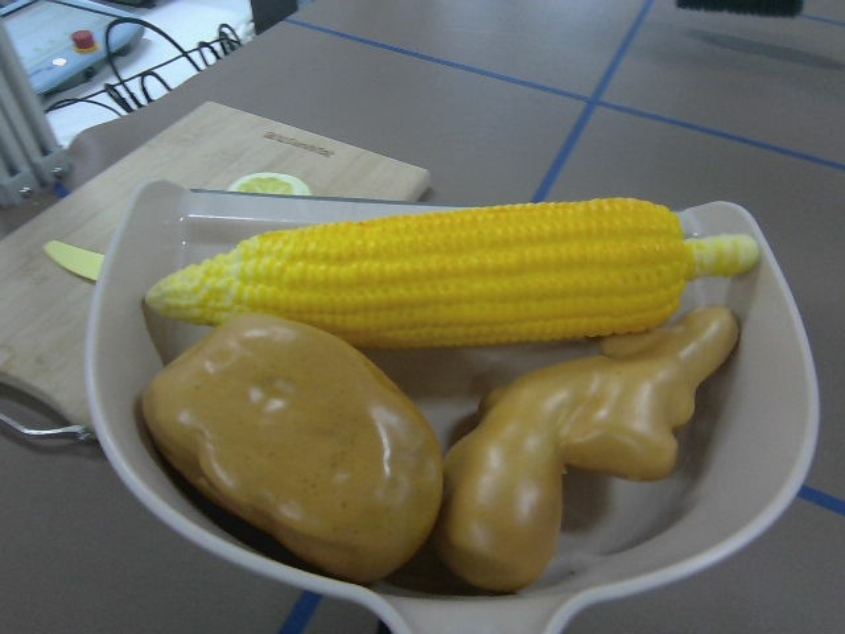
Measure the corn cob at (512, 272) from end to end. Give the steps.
Actual size ≈ 21.8 cm
Edges: (148, 303), (756, 253)
Apparent size = sqrt((756 - 148)^2 + (303 - 253)^2) = 610 px
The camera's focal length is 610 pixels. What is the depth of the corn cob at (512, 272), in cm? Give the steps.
Depth = focal length * actual size / apparent size = 610 * 21.8 / 610 = 21.8 cm
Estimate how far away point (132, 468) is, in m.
0.157
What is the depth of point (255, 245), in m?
0.207
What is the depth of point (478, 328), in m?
0.213
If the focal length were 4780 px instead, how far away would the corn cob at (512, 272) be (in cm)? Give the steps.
Depth = focal length * actual size / apparent size = 4780 * 21.8 / 610 = 170.8 cm
